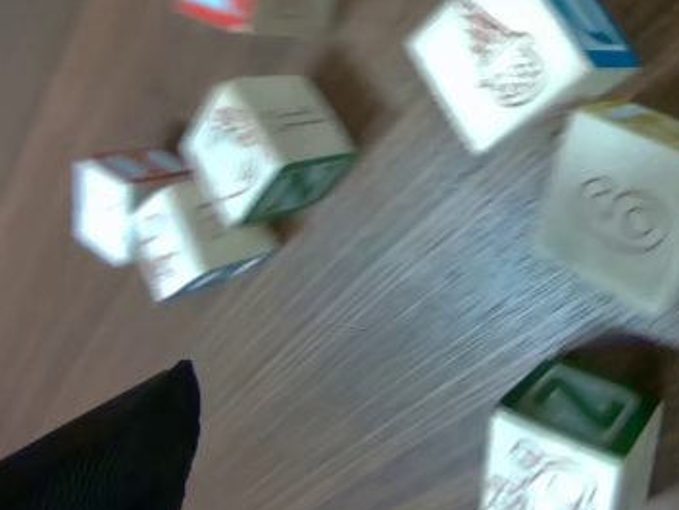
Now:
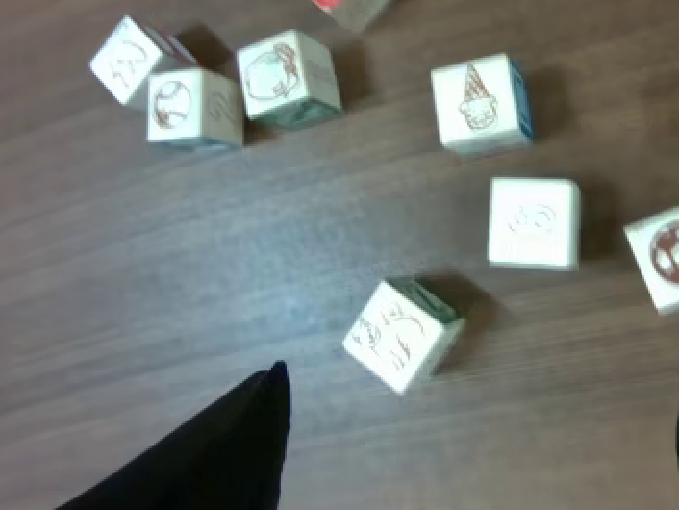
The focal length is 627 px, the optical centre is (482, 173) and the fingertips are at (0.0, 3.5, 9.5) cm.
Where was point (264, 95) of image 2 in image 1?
[235, 188]
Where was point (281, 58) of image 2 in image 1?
[225, 130]
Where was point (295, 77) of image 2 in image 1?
[259, 146]
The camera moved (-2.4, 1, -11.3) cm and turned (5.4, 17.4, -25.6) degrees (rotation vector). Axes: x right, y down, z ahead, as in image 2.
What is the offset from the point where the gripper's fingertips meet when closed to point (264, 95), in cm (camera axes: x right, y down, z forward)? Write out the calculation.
Same point in image 1: (235, 188)
Lens distortion: small
With the camera's turn undone = (235, 188) rotated by (-5.4, -17.4, 25.6) degrees = (-8, 78)
Disparity in x = -8 - 264 = -272 px
Pixels from centre = -8 - 482 = -490 px
Depth = (focal length · move right - pixels from centre · move ahead) / disparity = (627 · (-2.4) - (-490) · (-11.3)) / (-272) = (-1504.8 - 5537) / (-272) = -7041.8 / (-272) = 25.9 cm
Right of the camera = (x - centre x) · depth / focal length = (264 - 482) · 25.9 / 627 = -9.0 cm
Down from the camera = (y - centre y) · depth / focal length = (95 - 173) · 25.9 / 627 = -3.2 cm
From the fingertips = (right, down, depth) - fingertips = (-9.0, -3.2, 25.9) - (0.0, 3.5, 9.5) = (-9.0, -6.7, 16.4) cm
Between the fingers? no
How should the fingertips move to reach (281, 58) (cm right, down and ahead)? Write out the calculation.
Same point in image 1: (225, 130)
Lens distortion: small
With the camera's turn undone = (225, 130) rotated by (-5.4, -17.4, 25.6) degrees = (16, 12)
Disparity in x = 16 - 281 = -265 px
Pixels from centre = 16 - 482 = -466 px
Depth = (focal length · move right - pixels from centre · move ahead) / disparity = (627 · (-2.4) - (-466) · (-11.3)) / (-265) = (-1504.8 - 5265.8) / (-265) = -6770.6 / (-265) = 25.5 cm
Right of the camera = (x - centre x) · depth / focal length = (281 - 482) · 25.5 / 627 = -8.2 cm
Down from the camera = (y - centre y) · depth / focal length = (58 - 173) · 25.5 / 627 = -4.7 cm
From the fingertips = (right, down, depth) - fingertips = (-8.2, -4.7, 25.5) - (0.0, 3.5, 9.5) = (-8.2, -8.2, 16.0) cm
Between the fingers? no
